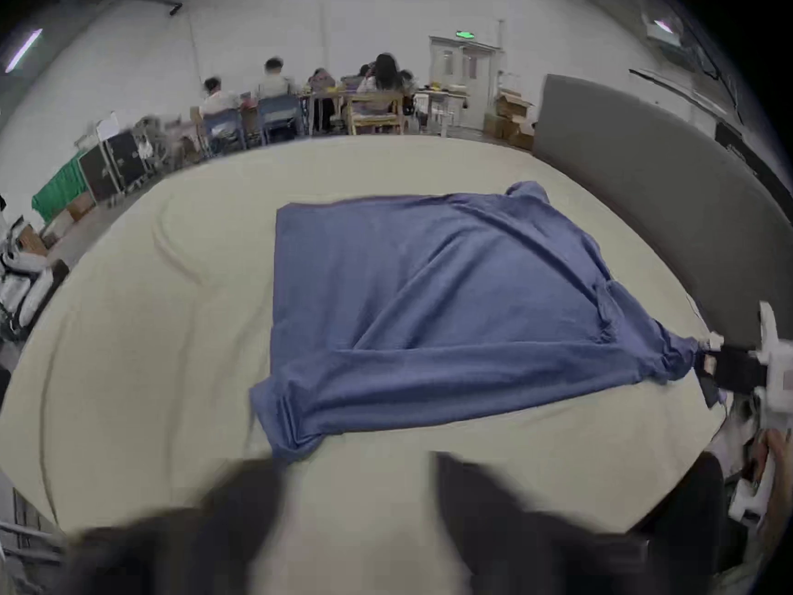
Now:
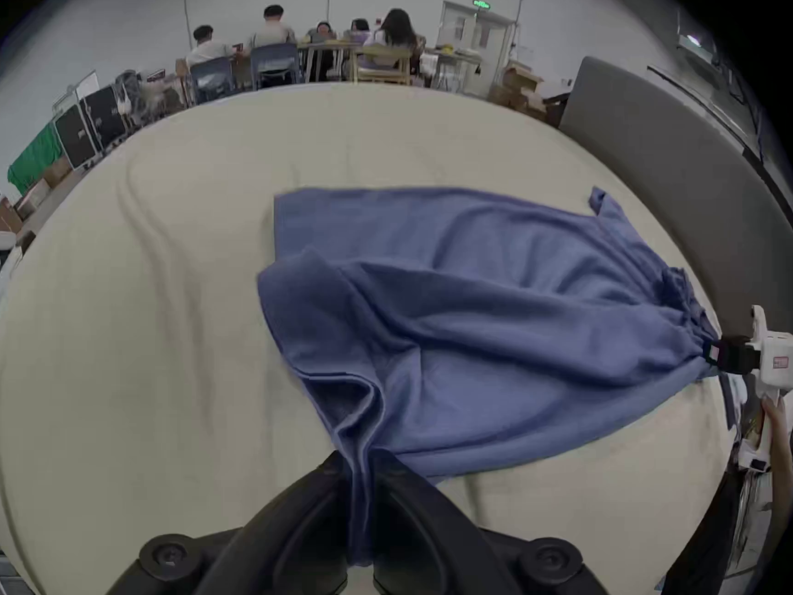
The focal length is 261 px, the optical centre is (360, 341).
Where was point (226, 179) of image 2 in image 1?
[233, 233]
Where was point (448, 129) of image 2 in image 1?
[401, 178]
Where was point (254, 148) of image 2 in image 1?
[252, 209]
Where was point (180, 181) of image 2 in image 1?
[202, 233]
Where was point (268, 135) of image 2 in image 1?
[263, 197]
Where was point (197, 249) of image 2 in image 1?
[214, 278]
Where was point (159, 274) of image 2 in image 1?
[191, 292]
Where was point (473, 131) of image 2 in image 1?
[424, 176]
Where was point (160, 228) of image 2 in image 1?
[191, 265]
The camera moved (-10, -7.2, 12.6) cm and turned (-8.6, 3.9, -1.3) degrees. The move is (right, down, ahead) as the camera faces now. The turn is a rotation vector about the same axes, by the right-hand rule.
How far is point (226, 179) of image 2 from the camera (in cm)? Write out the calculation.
Match in image 1: (233, 233)
Lens distortion: too large to triangulate
Depth ~ 26.1 cm
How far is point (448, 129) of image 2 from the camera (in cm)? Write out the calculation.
Match in image 1: (401, 178)
Lens distortion: too large to triangulate
Depth ~ 39.3 cm
